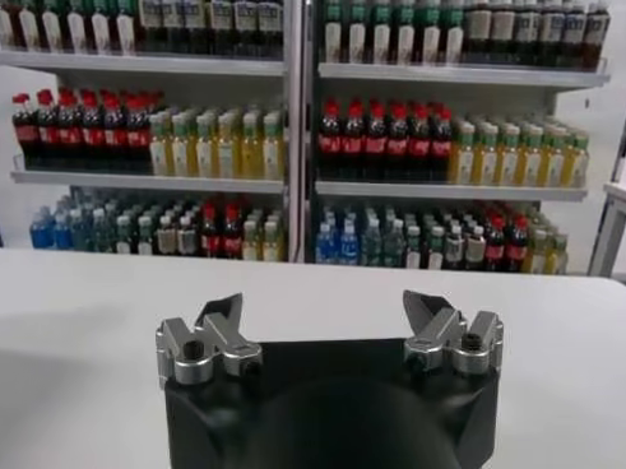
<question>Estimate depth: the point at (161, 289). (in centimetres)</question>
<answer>approximately 48.9 centimetres</answer>
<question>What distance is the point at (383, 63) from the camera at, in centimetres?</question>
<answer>approximately 126.6 centimetres</answer>
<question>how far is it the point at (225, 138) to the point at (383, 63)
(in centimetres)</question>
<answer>approximately 54.4 centimetres</answer>
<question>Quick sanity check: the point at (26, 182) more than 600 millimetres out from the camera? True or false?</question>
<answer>true</answer>
